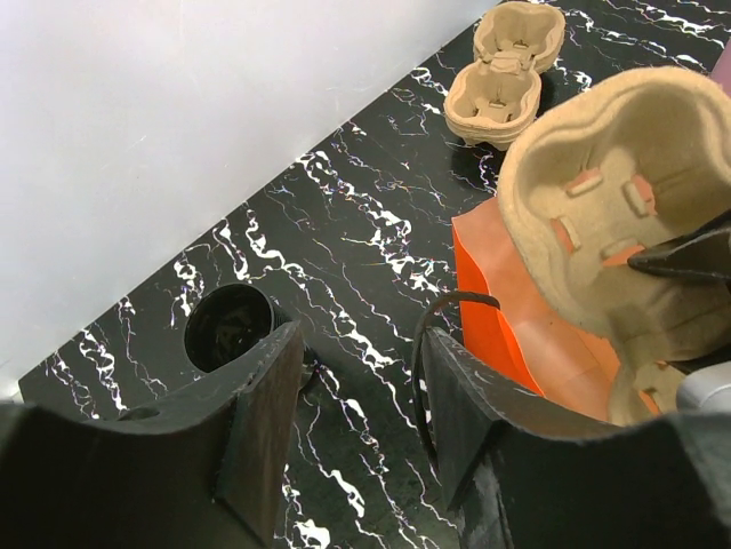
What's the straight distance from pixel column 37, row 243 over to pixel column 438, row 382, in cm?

About 54.7 centimetres, straight-line.

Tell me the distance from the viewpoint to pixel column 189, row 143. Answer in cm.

Approximately 53.2 centimetres.

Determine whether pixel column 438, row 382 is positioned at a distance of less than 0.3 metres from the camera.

yes

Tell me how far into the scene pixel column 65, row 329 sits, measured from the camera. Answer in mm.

Maybe 601 millimetres.

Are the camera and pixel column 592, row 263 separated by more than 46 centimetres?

no

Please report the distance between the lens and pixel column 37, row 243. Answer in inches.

I'd estimate 19.5 inches.

